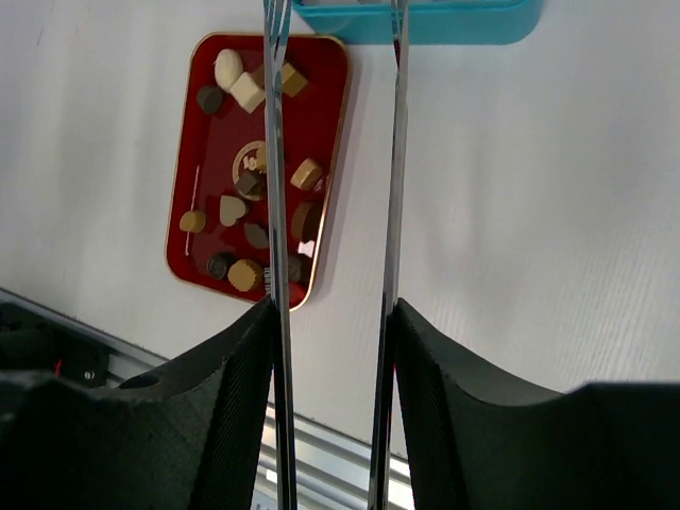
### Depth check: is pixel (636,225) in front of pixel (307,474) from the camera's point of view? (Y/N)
Y.

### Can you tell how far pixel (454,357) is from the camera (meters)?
Approx. 0.09m.

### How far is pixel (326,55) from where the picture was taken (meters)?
Approx. 0.36m.

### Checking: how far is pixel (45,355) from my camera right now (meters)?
Approx. 0.48m.

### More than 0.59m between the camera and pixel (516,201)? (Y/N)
N.

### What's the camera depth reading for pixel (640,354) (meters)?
Approx. 0.29m.

